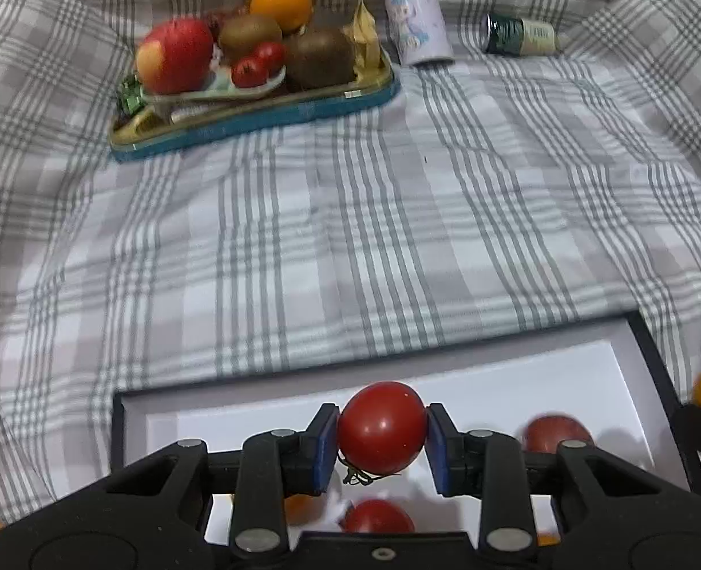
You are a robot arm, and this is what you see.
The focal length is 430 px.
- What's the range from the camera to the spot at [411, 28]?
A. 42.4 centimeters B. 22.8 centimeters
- A.
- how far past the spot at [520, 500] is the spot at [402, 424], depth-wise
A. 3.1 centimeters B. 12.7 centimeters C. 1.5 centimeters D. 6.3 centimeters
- D.
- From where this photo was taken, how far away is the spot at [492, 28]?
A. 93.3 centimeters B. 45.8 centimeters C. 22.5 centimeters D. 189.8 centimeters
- B.
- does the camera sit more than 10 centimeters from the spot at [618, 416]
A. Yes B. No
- A.
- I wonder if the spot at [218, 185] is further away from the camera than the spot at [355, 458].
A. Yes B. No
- A.
